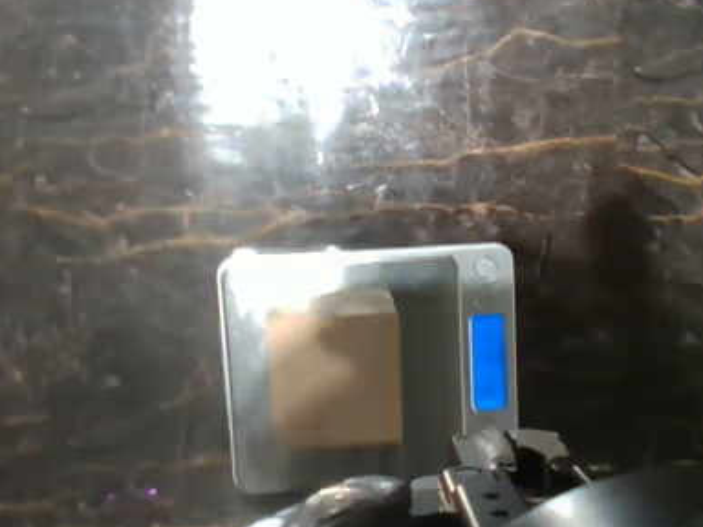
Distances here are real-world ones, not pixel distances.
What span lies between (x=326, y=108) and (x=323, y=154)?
0.019 metres

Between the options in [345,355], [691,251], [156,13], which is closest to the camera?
[345,355]

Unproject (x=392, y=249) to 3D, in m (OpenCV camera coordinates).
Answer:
(0.018, -0.006, 0.362)

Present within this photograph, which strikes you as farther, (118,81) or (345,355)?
(118,81)

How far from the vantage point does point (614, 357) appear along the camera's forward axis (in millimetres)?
372

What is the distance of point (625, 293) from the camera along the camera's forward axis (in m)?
0.367

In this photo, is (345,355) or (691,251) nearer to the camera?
(345,355)

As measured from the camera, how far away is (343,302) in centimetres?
32.3

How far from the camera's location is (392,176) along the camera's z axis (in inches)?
14.05

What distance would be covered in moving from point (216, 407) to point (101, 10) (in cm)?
17.5

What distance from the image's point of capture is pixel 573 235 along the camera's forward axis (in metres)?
0.362

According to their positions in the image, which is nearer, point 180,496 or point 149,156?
point 149,156

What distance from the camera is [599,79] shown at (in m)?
0.353

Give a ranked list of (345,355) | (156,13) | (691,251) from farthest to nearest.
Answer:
(691,251) > (156,13) > (345,355)

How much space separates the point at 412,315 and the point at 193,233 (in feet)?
0.333

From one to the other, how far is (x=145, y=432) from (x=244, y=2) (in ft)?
0.627

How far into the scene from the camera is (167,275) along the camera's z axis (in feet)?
1.182

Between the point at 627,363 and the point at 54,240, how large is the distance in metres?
0.257

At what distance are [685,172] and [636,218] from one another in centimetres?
2.9

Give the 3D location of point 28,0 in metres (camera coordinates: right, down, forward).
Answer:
(-0.131, -0.107, 0.341)

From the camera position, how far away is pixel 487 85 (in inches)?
13.84

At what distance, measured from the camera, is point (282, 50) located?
347 mm

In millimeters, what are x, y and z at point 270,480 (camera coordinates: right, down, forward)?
(-36, 97, 372)
